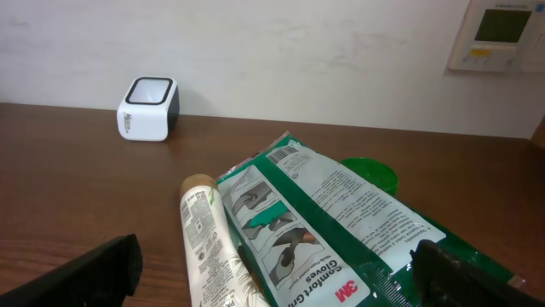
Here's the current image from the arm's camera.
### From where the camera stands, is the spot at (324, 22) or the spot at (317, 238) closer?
the spot at (317, 238)

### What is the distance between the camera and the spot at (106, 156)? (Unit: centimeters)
46.0 centimetres

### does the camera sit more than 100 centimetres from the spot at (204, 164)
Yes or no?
no

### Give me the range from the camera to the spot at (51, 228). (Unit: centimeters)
31.9 centimetres

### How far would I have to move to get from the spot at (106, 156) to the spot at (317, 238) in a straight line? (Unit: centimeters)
39.2 centimetres

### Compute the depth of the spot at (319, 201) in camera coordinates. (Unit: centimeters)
26.8 centimetres

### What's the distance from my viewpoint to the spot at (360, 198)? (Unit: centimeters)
24.7 centimetres

